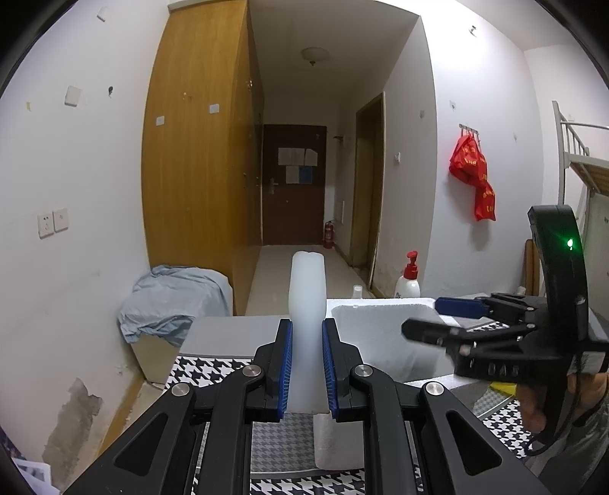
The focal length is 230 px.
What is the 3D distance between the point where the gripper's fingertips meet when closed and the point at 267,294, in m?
2.19

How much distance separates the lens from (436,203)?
1290 millimetres

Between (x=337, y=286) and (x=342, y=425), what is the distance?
2.36 metres

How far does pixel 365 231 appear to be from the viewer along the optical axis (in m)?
2.87

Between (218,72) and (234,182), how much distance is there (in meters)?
0.76

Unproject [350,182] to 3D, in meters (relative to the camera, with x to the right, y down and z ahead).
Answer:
(0.585, -1.082, 2.924)

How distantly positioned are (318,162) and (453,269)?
111.84 inches

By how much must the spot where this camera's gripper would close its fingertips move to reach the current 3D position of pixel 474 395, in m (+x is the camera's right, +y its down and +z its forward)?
(0.166, 0.094, 0.028)

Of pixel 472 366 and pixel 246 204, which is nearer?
pixel 472 366

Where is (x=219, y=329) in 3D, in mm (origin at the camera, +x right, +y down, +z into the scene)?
(-197, 146, 494)

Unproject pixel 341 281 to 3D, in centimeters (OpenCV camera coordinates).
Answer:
(39.6, 18.1, 261.6)

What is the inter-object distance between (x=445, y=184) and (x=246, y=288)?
1.79 metres

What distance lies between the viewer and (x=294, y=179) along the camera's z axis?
3624 millimetres

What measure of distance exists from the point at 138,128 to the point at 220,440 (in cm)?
159.0

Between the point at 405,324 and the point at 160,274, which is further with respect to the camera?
the point at 160,274

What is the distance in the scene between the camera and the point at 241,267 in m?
1.80

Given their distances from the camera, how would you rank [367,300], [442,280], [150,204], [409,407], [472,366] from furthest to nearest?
[442,280], [150,204], [367,300], [472,366], [409,407]

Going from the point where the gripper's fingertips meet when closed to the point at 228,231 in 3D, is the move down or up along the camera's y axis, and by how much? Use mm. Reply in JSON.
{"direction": "up", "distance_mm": 235}

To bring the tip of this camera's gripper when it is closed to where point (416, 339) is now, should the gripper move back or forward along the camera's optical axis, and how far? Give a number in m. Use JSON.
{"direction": "forward", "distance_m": 0.032}

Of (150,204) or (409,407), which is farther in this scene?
(150,204)

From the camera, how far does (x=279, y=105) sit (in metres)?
3.16

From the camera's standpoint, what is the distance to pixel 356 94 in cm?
237.7

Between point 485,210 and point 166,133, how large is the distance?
2.13 meters

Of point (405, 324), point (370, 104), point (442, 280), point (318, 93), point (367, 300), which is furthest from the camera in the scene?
point (318, 93)

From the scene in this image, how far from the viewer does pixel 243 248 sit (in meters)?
1.92

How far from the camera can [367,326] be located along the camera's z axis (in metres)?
0.31

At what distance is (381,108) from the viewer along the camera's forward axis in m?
1.78
